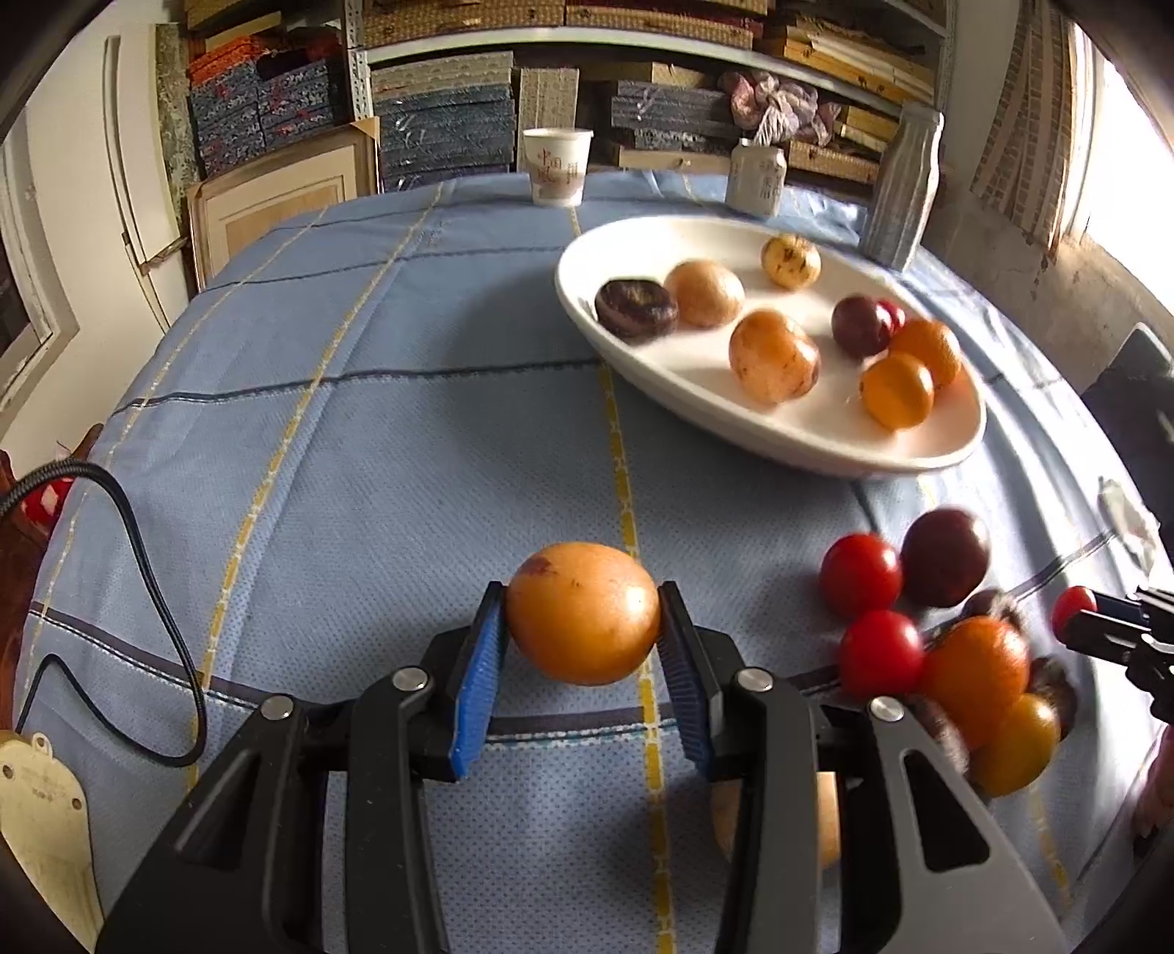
The estimated width of the yellow-orange fruit is 1.5 inches.
In the real scene, the yellow-orange fruit at column 584, row 624 and the bench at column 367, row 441 are separated by 5.4 inches, point to point.
Relative to the camera, the bench sits at a depth of 7.3 inches.
